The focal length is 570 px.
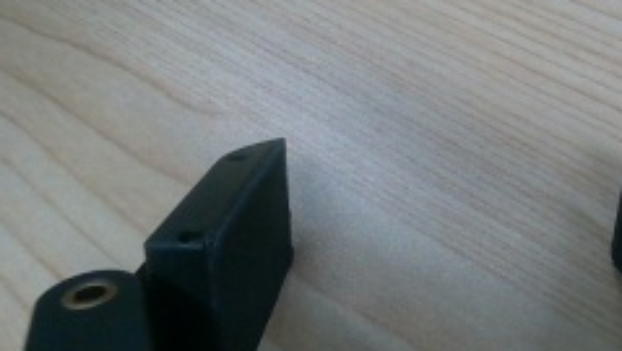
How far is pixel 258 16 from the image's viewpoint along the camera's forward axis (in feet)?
0.460

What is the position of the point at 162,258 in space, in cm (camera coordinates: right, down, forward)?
(-1.7, 0.9, 6.8)

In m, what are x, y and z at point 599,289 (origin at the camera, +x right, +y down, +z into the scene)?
(0.053, 0.021, 0.099)

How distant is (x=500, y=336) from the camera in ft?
0.321

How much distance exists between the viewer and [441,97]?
0.122 metres

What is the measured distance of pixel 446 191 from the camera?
0.368ft

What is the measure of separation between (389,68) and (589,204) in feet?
0.173

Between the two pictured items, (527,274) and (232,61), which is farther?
(232,61)

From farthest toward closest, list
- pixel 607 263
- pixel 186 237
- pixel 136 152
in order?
1. pixel 136 152
2. pixel 607 263
3. pixel 186 237

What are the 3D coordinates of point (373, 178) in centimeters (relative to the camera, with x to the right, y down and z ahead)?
(1.3, 0.1, 11.6)

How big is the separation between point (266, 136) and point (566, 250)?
0.066m

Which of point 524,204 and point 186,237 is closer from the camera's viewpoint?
point 186,237

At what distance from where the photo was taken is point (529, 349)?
0.315 ft

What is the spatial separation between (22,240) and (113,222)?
0.017 m

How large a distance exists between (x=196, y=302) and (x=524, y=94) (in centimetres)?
8.5

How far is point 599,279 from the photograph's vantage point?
99 mm

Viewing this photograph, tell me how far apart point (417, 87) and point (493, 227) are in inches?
1.44

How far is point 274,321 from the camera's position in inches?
4.16

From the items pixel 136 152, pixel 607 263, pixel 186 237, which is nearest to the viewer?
pixel 186 237

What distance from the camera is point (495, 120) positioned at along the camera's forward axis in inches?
4.64

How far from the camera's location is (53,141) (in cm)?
13.1

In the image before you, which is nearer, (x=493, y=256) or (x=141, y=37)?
(x=493, y=256)
